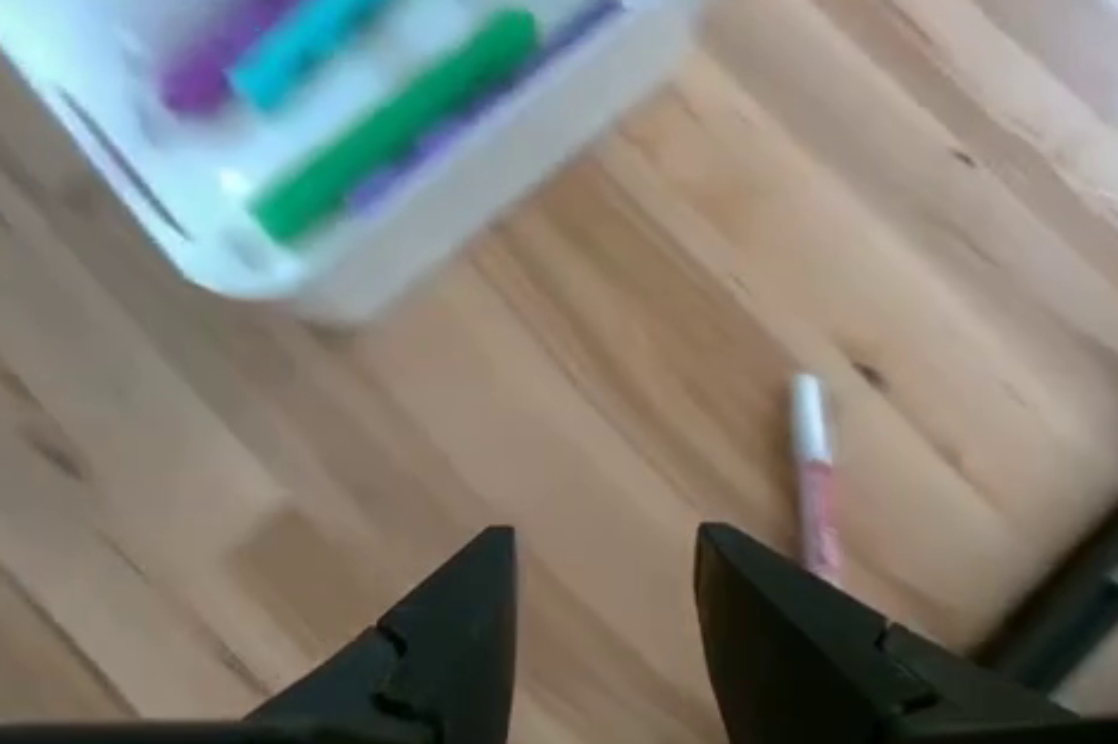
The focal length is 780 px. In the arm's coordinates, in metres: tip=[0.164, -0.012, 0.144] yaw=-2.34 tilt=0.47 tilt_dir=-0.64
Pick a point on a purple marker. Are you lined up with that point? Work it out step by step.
Purple marker: at (196, 84)
Going straight down, the gripper lands at: (604, 526)
Offset right in the picture ≈ -0.142 m
Offset up in the picture ≈ 0.152 m
Picture right, in the arm's axes = (cos(yaw), sin(yaw)) = (cos(-2.34), sin(-2.34)) = (-0.696, -0.718)
Picture up, in the arm's axes = (-sin(yaw), cos(yaw)) = (0.718, -0.696)
Move = offset right * picture right + offset up * picture up = -0.142 * (-0.696, -0.718) + 0.152 * (0.718, -0.696) = (0.208, -0.004) m
Goal = tip + move = (0.164, -0.012) + (0.208, -0.004) = (0.372, -0.016) m
Distance to move = sqrt(0.208^2 + (-0.004)^2) = 0.208 m
Lined up (within 0.02 m)? 0.208 >= 0.02, so no
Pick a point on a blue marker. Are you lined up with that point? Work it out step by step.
Blue marker: at (280, 60)
Going straight down, the gripper lands at: (604, 526)
Offset right in the picture ≈ -0.113 m
Offset up in the picture ≈ 0.160 m
Picture right, in the arm's axes = (cos(yaw), sin(yaw)) = (cos(-2.34), sin(-2.34)) = (-0.696, -0.718)
Picture up, in the arm's axes = (-sin(yaw), cos(yaw)) = (0.718, -0.696)
Move = offset right * picture right + offset up * picture up = -0.113 * (-0.696, -0.718) + 0.160 * (0.718, -0.696) = (0.194, -0.030) m
Goal = tip + move = (0.164, -0.012) + (0.194, -0.030) = (0.358, -0.042) m
Distance to move = sqrt(0.194^2 + (-0.030)^2) = 0.196 m
Lined up (within 0.02 m)? 0.196 >= 0.02, so no
